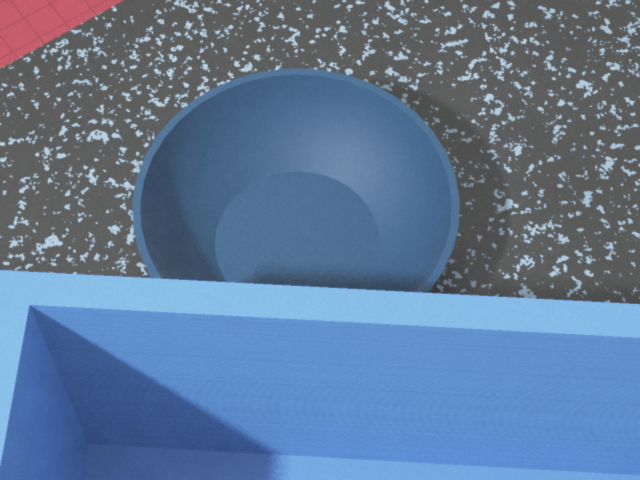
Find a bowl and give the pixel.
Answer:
(297, 188)

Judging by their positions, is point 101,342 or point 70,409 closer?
point 101,342

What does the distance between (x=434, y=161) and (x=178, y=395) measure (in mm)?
143

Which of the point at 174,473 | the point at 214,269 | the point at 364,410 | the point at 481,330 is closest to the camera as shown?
the point at 481,330

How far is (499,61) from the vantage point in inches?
23.33

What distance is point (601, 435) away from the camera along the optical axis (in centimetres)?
46.7

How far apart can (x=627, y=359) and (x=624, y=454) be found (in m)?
0.082

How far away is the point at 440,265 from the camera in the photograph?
504 mm

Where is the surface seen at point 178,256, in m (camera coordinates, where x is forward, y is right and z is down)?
(0.529, -0.055, 0.006)

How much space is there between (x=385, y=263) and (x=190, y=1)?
159 mm

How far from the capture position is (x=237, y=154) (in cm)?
55.5

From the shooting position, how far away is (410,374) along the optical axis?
0.431m

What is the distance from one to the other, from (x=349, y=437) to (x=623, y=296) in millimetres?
131

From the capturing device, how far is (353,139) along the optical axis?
0.555 m

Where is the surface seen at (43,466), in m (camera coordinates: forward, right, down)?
(0.433, -0.088, 0.072)

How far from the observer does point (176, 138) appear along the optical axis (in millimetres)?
537

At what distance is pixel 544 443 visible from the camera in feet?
1.564

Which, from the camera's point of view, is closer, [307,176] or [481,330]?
[481,330]
